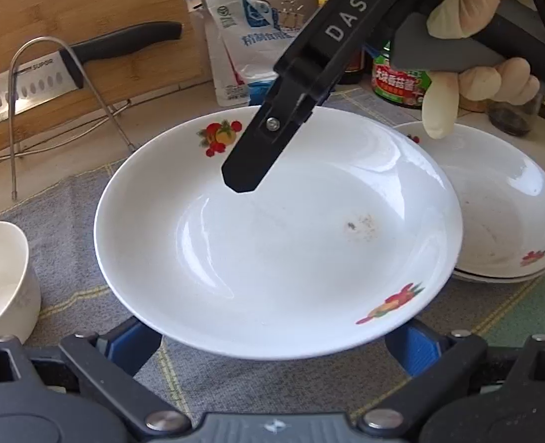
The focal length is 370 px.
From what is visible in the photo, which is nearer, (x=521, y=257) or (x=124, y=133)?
(x=521, y=257)

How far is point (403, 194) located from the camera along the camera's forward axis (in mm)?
181

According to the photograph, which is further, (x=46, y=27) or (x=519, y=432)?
(x=46, y=27)

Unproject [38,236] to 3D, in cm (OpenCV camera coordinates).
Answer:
(-21.2, 1.4, 28.9)

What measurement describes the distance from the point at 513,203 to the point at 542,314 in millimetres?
109

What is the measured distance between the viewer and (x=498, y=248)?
0.247m

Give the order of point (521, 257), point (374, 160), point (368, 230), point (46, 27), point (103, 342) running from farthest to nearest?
point (46, 27) → point (521, 257) → point (374, 160) → point (368, 230) → point (103, 342)

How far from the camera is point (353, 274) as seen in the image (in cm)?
16.0

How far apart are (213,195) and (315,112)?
0.080 metres

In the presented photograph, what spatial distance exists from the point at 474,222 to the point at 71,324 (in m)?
0.317

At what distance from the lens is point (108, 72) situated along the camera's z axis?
0.337 meters

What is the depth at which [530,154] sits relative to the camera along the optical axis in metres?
0.358

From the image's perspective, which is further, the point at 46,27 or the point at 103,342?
the point at 46,27

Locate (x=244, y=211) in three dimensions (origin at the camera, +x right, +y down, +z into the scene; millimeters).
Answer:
(-15, -5, 194)

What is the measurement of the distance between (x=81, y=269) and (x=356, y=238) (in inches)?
8.31

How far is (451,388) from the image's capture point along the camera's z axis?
69 mm

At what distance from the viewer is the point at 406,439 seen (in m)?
0.056

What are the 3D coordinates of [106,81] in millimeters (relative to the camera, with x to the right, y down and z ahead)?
(-172, -145, 339)

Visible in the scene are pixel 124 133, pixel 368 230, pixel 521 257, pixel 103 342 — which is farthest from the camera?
pixel 124 133

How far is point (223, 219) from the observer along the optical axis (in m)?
0.189

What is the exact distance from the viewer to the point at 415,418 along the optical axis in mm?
59

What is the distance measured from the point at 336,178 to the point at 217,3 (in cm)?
31.8

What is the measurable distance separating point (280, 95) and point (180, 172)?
3.72 inches
